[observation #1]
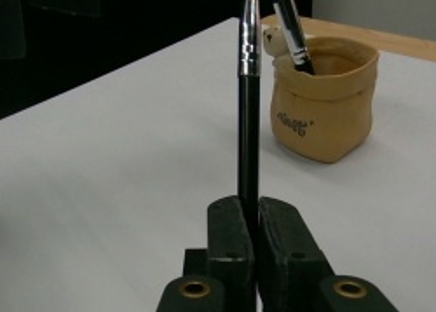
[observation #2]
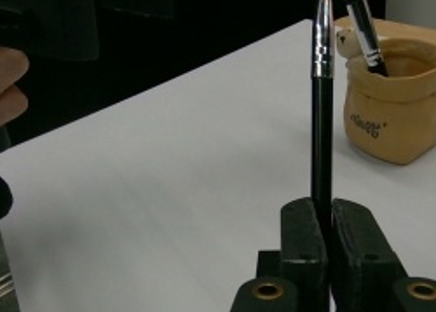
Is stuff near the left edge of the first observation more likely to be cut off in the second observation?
no
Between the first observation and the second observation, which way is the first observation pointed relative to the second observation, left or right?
right
